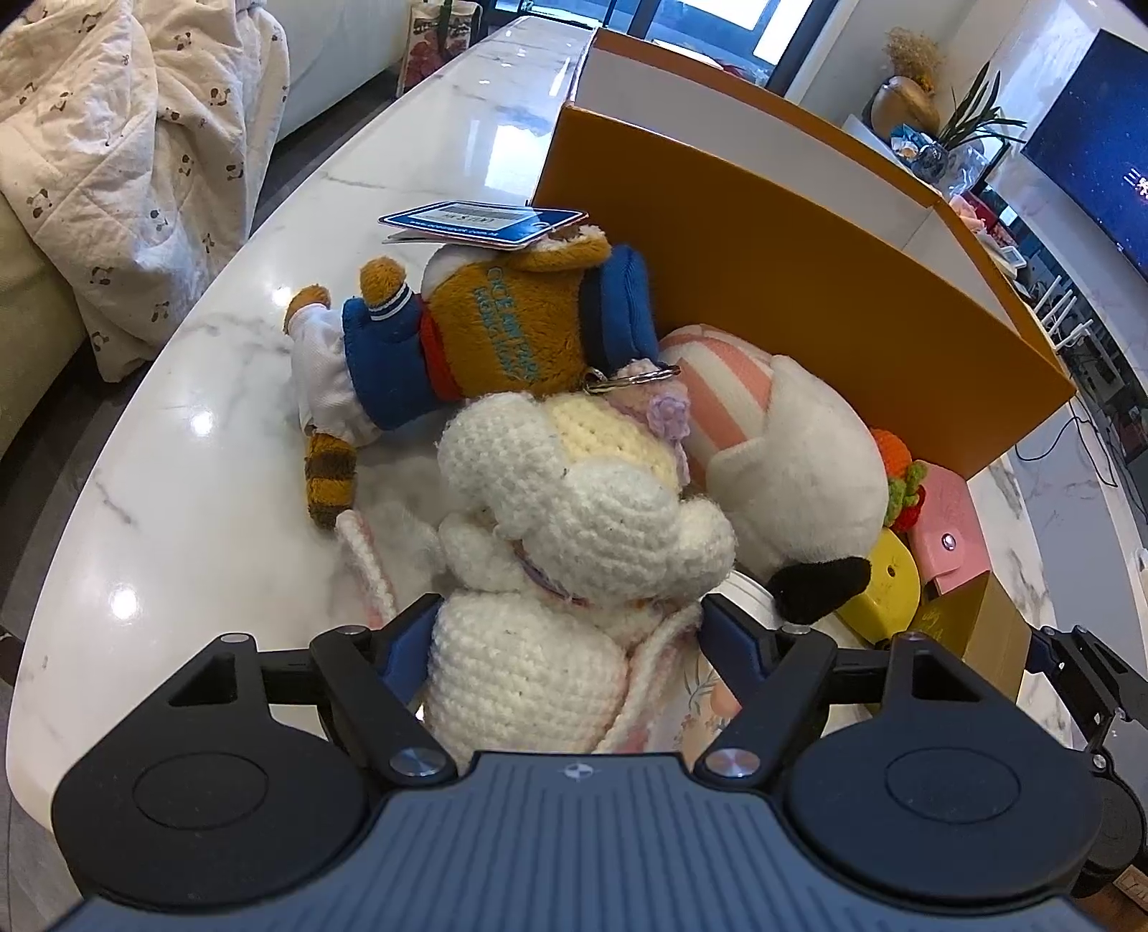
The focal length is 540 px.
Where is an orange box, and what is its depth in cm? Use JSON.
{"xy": [775, 231], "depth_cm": 16.3}
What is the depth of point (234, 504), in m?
0.164
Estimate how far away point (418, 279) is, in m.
0.246
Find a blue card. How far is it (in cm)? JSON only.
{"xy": [456, 221], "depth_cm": 14.8}
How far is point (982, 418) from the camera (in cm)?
22.4
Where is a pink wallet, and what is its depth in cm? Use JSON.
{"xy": [946, 542], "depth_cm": 23.2}
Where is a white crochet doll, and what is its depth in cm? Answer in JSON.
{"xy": [583, 564], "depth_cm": 11.8}
